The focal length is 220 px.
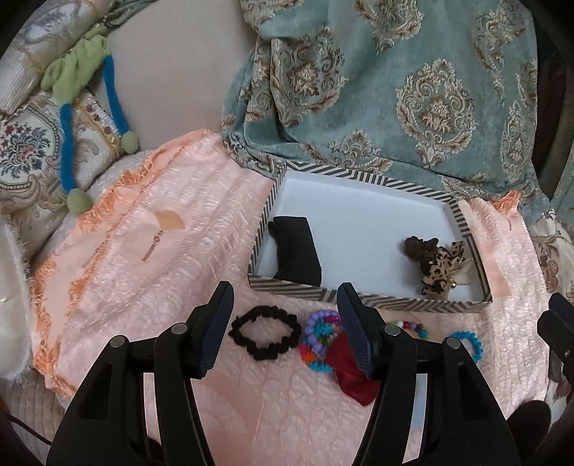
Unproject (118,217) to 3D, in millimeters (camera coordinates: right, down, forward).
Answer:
(-299, -28, 312)

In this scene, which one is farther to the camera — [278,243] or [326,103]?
[326,103]

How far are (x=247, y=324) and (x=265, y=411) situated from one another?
94 millimetres

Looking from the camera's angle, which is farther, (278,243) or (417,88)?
(417,88)

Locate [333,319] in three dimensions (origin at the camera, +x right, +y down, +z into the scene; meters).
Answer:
(0.047, 0.088, 0.211)

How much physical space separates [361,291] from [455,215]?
9.95 inches

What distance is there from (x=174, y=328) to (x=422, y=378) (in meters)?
0.248

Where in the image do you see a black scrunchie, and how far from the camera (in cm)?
[265,332], 21.2 cm

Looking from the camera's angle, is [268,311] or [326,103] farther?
[326,103]

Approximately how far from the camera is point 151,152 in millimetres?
564

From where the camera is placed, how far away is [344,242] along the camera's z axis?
29.7 cm

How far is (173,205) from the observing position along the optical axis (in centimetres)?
34.3

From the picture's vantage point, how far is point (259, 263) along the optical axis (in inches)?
10.35

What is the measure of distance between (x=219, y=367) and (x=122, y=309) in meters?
0.130

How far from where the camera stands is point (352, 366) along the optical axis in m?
0.167

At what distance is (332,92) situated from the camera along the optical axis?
36.8 cm

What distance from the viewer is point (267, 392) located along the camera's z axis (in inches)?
6.65

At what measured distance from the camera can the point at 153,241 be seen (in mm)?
292
